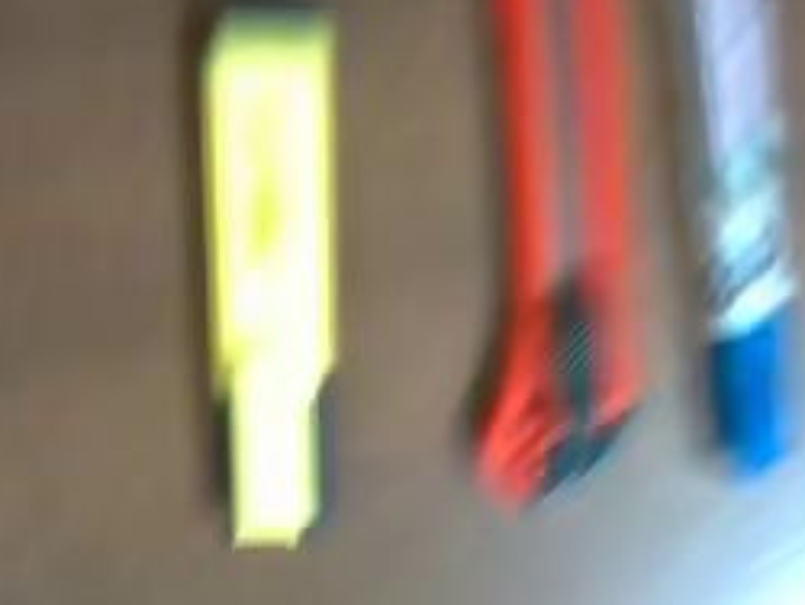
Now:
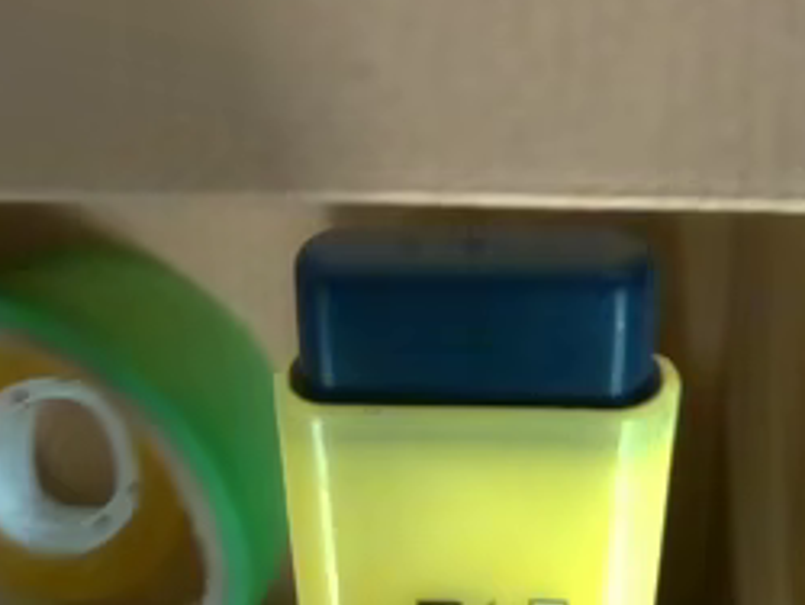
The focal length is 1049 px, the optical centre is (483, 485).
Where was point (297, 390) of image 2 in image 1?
moved
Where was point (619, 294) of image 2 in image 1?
moved
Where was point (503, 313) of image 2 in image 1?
moved
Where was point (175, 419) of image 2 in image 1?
out of view
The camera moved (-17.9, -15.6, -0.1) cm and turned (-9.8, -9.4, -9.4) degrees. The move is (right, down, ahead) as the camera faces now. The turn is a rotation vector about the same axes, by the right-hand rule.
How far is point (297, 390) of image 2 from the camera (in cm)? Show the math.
Match in image 1: it moved, so can't triangulate
Estimated depth ≈ 7.1 cm
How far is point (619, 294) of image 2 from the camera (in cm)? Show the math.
Match in image 1: it moved, so can't triangulate
Estimated depth ≈ 6.8 cm
